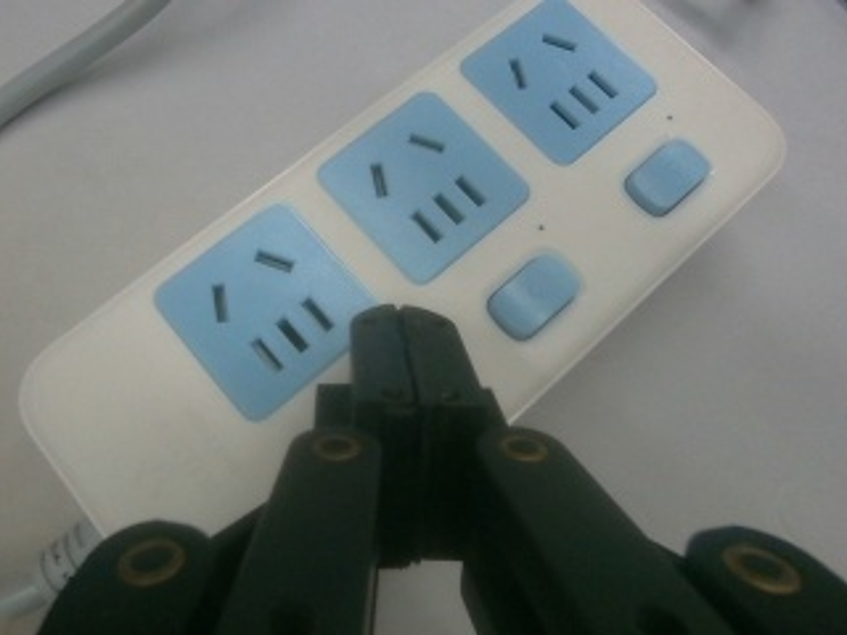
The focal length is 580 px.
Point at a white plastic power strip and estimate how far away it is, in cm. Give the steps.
Location: (631, 279)
Edges: (90, 521), (711, 64)
Span in pixels = sqrt((711 - 90)**2 + (521 - 64)**2) = 771 px
Physical span ~ 16.5 cm
Depth = focal length * physical span / span in pixels = 580 * 16.5 / 771 = 12.4 cm
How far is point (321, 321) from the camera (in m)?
0.114
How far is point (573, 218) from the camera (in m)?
0.121
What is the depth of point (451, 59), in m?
0.132
